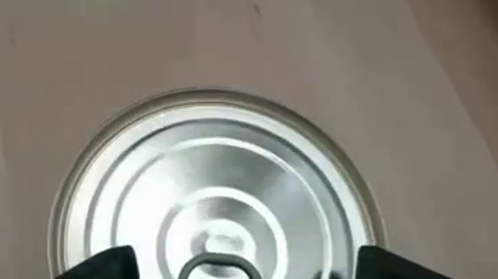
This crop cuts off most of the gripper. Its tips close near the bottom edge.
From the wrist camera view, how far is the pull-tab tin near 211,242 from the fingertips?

1.2 centimeters

